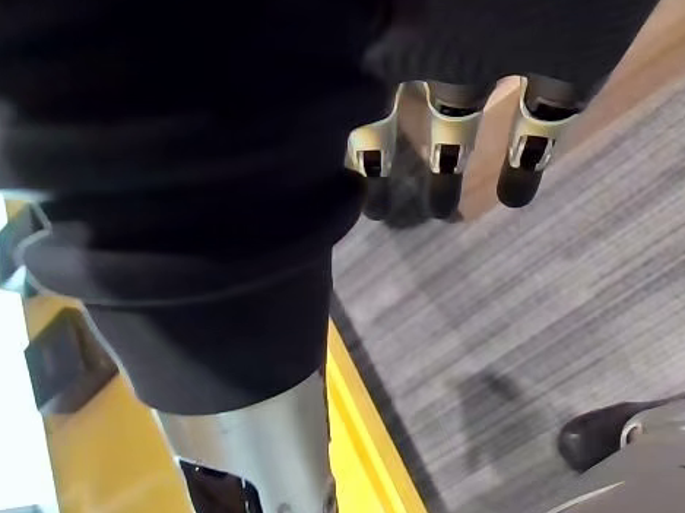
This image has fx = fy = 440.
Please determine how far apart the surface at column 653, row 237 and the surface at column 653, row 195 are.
About 2 inches.
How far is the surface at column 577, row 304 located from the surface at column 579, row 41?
About 22 inches.
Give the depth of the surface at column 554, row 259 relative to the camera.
About 23 inches.
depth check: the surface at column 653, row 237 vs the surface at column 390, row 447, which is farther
The surface at column 653, row 237.
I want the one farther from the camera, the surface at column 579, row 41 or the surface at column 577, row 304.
The surface at column 577, row 304.
